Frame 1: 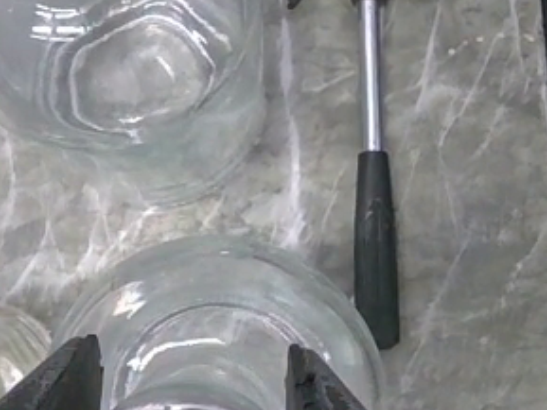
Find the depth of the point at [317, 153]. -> I'd estimate 0.353 m.
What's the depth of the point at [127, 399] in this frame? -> 0.106 m, roughly.
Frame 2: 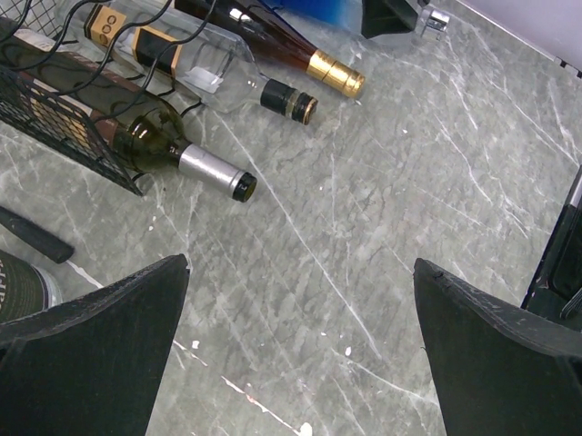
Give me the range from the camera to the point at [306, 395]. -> Somewhere near 0.355 m.
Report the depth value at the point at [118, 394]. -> 0.101 m from the camera.
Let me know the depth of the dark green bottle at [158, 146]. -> Depth: 0.362 m.
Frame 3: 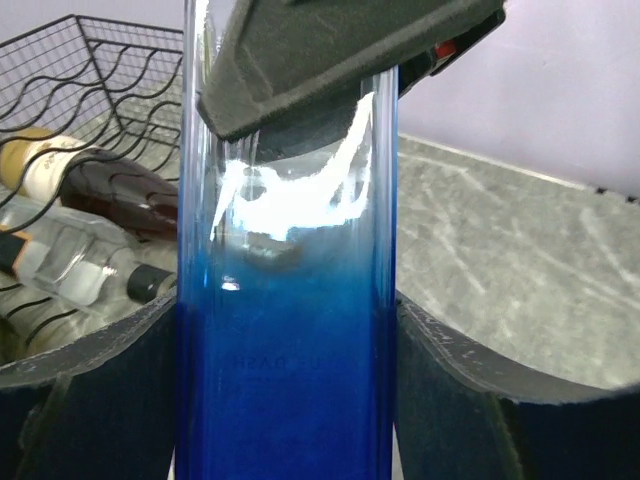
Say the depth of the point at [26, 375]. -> It's roughly 0.068 m from the lens.
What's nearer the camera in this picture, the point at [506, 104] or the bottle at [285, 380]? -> That would be the bottle at [285, 380].
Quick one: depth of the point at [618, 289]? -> About 0.369 m from the camera.
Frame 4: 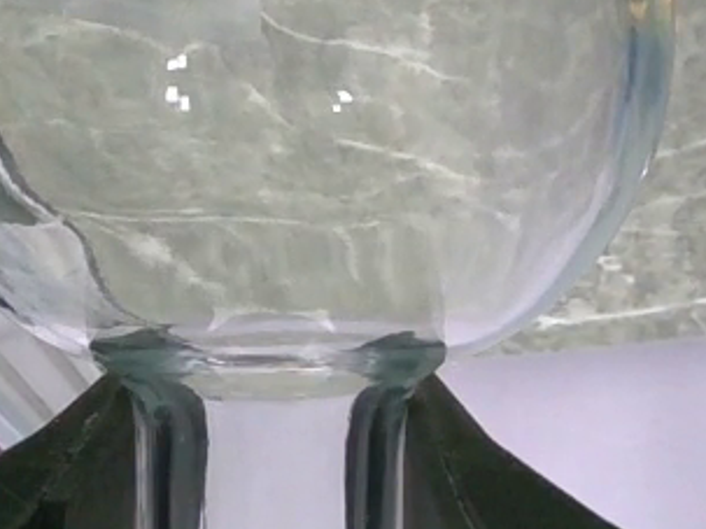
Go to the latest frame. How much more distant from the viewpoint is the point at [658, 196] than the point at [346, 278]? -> The point at [658, 196] sits 0.288 m further back.
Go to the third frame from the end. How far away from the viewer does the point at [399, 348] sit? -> Around 0.378 m.
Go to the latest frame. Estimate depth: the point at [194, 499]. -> About 0.116 m.
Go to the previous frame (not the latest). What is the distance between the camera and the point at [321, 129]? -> That's 0.118 m.
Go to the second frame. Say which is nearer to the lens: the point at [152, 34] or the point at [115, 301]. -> The point at [115, 301].
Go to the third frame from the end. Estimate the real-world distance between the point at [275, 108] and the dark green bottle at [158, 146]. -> My estimate is 0.116 m.
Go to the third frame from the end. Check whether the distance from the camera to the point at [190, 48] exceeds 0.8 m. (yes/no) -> No
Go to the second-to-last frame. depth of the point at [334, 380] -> I'd say 0.113 m.
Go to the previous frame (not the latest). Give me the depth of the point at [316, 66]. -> Depth: 0.106 m.
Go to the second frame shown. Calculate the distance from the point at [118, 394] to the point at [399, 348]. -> Just about 0.326 m.
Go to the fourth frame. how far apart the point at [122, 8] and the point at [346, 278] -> Somewhere around 0.036 m.
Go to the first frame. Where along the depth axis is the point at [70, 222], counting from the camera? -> It's about 0.348 m away.
